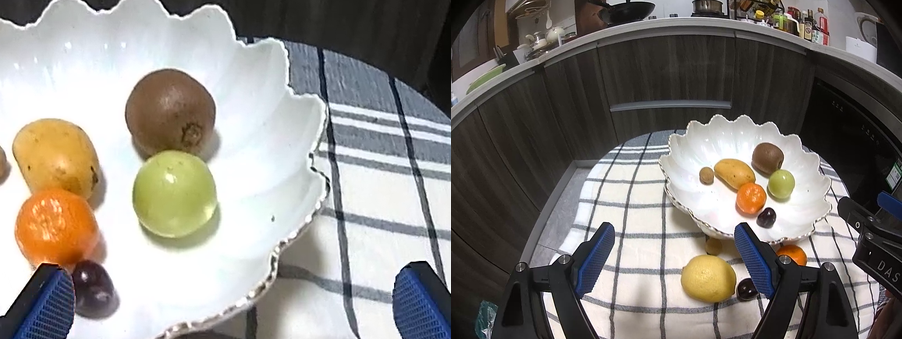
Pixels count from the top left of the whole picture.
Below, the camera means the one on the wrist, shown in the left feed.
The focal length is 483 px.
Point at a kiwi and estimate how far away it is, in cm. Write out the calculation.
Position in the image: (169, 113)
Edge pixels: (125, 115), (216, 108)
Span in the image = sqrt((216 - 125)^2 + (115 - 108)^2) = 91 px
Actual span: about 5.9 cm
Distance from the camera = focal length * actual span / span in the image = 483 * 5.9 / 91 = 31.3 cm
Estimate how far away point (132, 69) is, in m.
0.365
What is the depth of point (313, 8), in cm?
83.9
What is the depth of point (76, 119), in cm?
35.1
